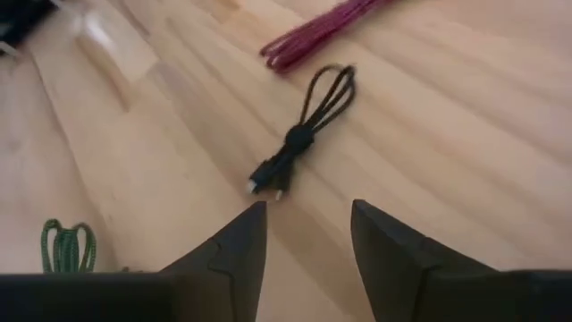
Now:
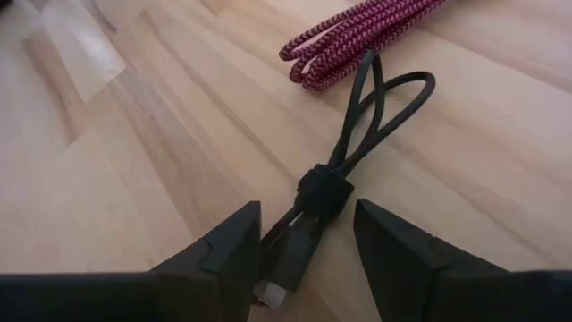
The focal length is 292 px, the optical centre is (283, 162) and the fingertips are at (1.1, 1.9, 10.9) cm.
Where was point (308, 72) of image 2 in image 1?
[276, 63]
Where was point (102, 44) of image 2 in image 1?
[138, 43]
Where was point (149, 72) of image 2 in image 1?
[176, 63]
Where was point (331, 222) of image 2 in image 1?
[297, 154]
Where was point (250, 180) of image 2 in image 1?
[249, 132]
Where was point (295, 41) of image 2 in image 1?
[268, 45]
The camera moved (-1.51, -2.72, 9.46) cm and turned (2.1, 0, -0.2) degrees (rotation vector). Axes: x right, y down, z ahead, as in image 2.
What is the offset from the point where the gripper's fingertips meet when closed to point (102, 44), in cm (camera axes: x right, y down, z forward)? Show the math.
Same point in image 1: (138, 43)
Lens distortion: small
Without the rotation = (138, 43) rotated by (-2.1, 0, 0.2) degrees = (140, 55)
Shift in x = 140 - 102 = 38 px
Pixels from centre = 140 - 283 = -143 px
Depth = (focal length · move right - pixels from centre · move ahead) / shift = (292 · (-1.51) - (-143) · 9.46) / 38 = (-440.92 - (-1352.78)) / 38 = 911.86 / 38 = 24.0 cm
Right of the camera ≈ -15.1 cm
Down from the camera ≈ -9.8 cm
From the fingertips = (right, down, depth) - fingertips = (-15.1, -9.8, 24.0) - (1.1, 1.9, 10.9) = (-16.2, -11.7, 13.1) cm
Between the fingers? no
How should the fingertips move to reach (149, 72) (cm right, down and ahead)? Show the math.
Same point in image 1: (176, 63)
Lens distortion: small
Without the rotation = (176, 63) rotated by (-2.1, 0, 0.2) degrees = (178, 74)
Shift in x = 178 - 149 = 29 px
Pixels from centre = 178 - 283 = -105 px
Depth = (focal length · move right - pixels from centre · move ahead) / shift = (292 · (-1.51) - (-105) · 9.46) / 29 = (-440.92 - (-993.3)) / 29 = 552.38 / 29 = 19.0 cm
Right of the camera = (x - centre x) · depth / focal length = (149 - 283) · 19.0 / 292 = -8.7 cm
Down from the camera = (y - centre y) · depth / focal length = (72 - 162) · 19.0 / 292 = -5.9 cm
From the fingertips = (right, down, depth) - fingertips = (-8.7, -5.9, 19.0) - (1.1, 1.9, 10.9) = (-9.8, -7.8, 8.1) cm
Between the fingers? no
